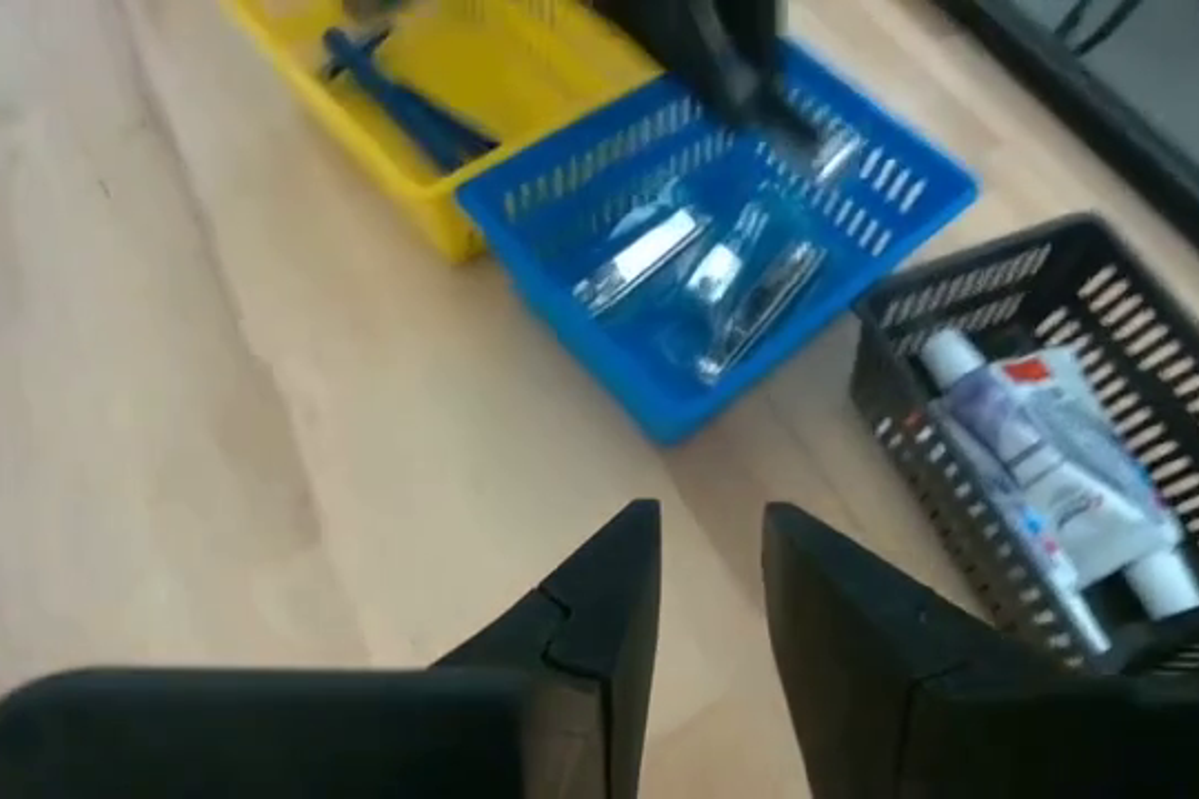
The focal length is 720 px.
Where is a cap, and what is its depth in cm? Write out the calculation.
Location: (1160, 575)
Opposite edges: (1149, 554), (1177, 612)
Size in the image = sqrt((1177 - 1149)^2 + (612 - 554)^2) = 64 px
Actual size ≈ 2.0 cm
Distance = focal length * actual size / size in the image = 720 * 2.0 / 64 = 22.5 cm
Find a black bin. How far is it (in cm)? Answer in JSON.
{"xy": [1051, 287], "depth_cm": 27.8}
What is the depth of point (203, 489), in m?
0.237
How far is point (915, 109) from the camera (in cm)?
35.9
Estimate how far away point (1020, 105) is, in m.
0.367
